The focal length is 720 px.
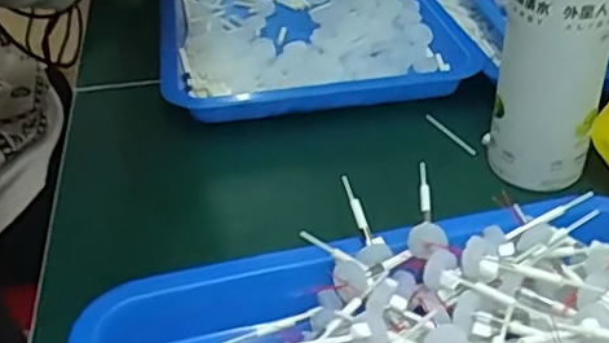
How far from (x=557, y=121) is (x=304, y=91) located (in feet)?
0.634

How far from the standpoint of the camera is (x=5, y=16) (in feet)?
3.182

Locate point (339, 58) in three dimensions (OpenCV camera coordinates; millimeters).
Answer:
(31, -100, 631)

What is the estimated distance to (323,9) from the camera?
2.494 ft

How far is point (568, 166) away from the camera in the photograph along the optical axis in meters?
0.484

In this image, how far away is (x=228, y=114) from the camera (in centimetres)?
57.0

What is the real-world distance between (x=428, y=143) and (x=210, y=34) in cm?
25.8

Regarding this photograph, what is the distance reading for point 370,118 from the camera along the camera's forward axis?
580mm

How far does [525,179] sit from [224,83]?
0.873 ft

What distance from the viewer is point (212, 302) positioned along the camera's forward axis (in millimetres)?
397

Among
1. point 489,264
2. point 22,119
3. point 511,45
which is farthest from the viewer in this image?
point 22,119

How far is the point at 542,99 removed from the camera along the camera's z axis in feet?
1.516

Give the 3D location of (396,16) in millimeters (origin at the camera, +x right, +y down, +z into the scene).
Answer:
(91, -154, 705)

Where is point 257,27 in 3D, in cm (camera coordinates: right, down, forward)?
(-4.6, -14.3, 71.2)

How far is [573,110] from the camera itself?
0.460 m

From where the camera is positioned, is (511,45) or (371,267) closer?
(371,267)

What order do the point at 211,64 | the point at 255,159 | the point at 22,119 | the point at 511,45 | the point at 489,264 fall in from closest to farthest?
the point at 489,264, the point at 511,45, the point at 255,159, the point at 211,64, the point at 22,119

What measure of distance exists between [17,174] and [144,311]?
49.0 cm

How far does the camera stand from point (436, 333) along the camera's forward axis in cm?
33.8

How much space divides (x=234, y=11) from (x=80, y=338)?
18.16 inches

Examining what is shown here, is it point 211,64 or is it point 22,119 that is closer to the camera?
point 211,64

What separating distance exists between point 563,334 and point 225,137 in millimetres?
337

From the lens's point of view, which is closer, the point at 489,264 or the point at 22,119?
the point at 489,264
